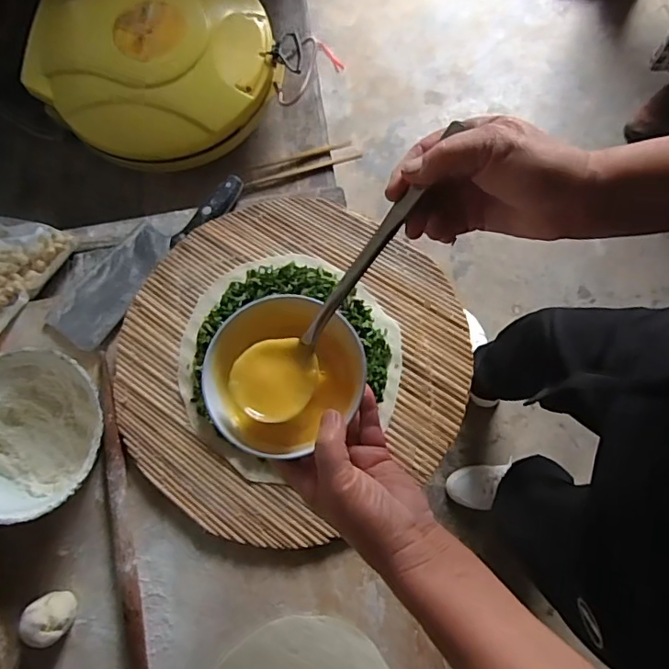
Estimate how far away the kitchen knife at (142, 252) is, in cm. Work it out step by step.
Edge pixels: (234, 175), (70, 344)
Physical size across the line of sight ~ 29.6 cm
Size in pixels = sqrt((234 - 70)**2 + (344 - 175)**2) = 235 px
Focal length ~ 520 px
Distance from the camera = focal length * physical size / size in pixels = 520 * 29.6 / 235 = 65.5 cm
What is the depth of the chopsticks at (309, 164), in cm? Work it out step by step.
Edge pixels: (244, 179), (358, 147)
Physical size across the line of sight ~ 18.0 cm
Size in pixels = sqrt((358 - 244)**2 + (179 - 147)**2) = 118 px
Distance from the camera = focal length * physical size / size in pixels = 520 * 18.0 / 118 = 79.3 cm
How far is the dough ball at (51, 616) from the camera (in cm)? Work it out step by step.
Edge pixels: (21, 640), (75, 596)
Physical size across the line of sight ~ 7.3 cm
Size in pixels = sqrt((75 - 21)**2 + (640 - 596)**2) = 70 px
Distance from the camera = focal length * physical size / size in pixels = 520 * 7.3 / 70 = 54.2 cm
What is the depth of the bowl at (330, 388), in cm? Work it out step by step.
Edge pixels: (201, 376), (366, 376)
Physical size across the line of sight ~ 13.1 cm
Size in pixels = 366 - 201 = 165 px
Distance from the camera = focal length * physical size / size in pixels = 520 * 13.1 / 165 = 41.3 cm
